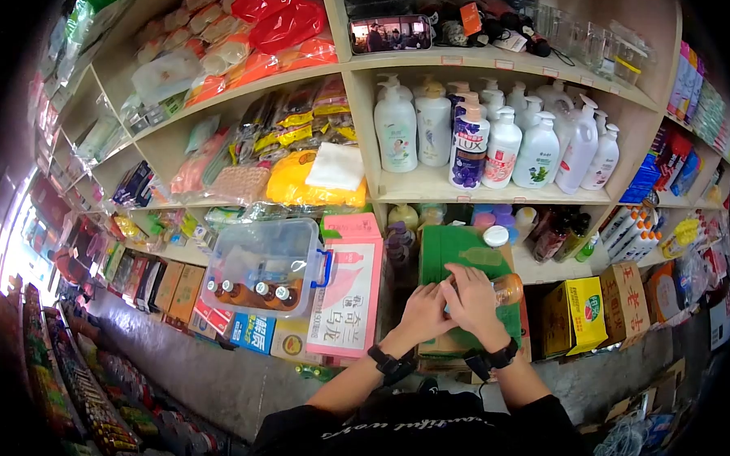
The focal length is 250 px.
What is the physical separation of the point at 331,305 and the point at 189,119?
2.768ft

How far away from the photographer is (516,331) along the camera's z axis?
43.4cm

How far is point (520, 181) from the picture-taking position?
23.52 inches

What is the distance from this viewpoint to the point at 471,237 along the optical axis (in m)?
0.558

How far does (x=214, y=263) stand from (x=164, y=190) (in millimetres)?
437

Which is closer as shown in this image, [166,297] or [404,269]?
[404,269]

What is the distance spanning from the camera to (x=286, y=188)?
2.237 feet

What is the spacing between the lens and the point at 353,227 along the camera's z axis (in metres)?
0.654

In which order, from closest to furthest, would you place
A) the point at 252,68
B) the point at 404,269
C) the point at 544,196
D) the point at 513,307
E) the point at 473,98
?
the point at 252,68, the point at 513,307, the point at 473,98, the point at 544,196, the point at 404,269

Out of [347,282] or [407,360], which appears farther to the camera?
[347,282]

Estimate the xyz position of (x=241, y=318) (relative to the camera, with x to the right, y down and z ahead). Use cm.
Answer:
(-45.7, 34.0, 81.3)

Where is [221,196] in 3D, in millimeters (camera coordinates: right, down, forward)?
(-491, -104, 752)

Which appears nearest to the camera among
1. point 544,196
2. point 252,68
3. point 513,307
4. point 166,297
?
point 252,68

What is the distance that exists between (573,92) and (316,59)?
2.820 feet

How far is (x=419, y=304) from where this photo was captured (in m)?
0.434

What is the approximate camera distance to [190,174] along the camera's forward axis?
0.717 metres

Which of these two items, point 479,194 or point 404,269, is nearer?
point 479,194

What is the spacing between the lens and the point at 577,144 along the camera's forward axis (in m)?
0.471

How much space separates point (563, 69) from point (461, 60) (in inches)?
9.22

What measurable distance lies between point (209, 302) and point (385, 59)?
3.525 feet

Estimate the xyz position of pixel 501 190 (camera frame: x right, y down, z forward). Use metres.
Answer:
(0.380, -0.101, 0.617)

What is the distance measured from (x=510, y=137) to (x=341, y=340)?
61.6 centimetres

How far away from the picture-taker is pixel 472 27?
12.75 inches
